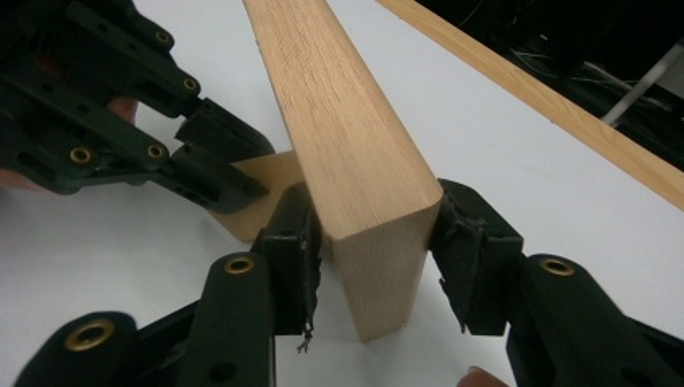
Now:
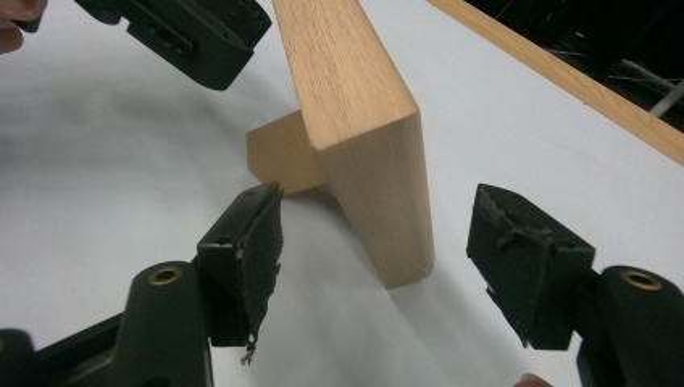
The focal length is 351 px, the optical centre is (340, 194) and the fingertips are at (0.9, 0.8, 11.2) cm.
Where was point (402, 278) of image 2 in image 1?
[380, 332]
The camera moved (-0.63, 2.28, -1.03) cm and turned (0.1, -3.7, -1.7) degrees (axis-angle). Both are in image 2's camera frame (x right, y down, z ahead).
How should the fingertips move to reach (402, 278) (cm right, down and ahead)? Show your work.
In image 1: (380, 332)
Lens distortion: small
Without the rotation = (380, 332) rotated by (-0.1, 3.7, 1.7) degrees = (399, 335)
Shift in y = 335 − 278 = 57 px
Pixels from centre = 335 − 194 = 141 px
Depth = (focal length × move down − pixels from centre × move ahead) / shift = (351 × 2.28 − 141 × (-1.03)) / 57 = (800.28 − (-145.23)) / 57 = 945.51 / 57 = 16.6 cm
Right of the camera = (x − centre x) × depth / focal length = (402 − 340) × 16.6 / 351 = 2.9 cm
Down from the camera = (y − centre y) × depth / focal length = (278 − 194) × 16.6 / 351 = 4.0 cm
From the fingertips = (right, down, depth) − fingertips = (2.9, 4.0, 16.6) − (0.9, 0.8, 11.2) = (2.0, 3.2, 5.4) cm
Between the fingers? no
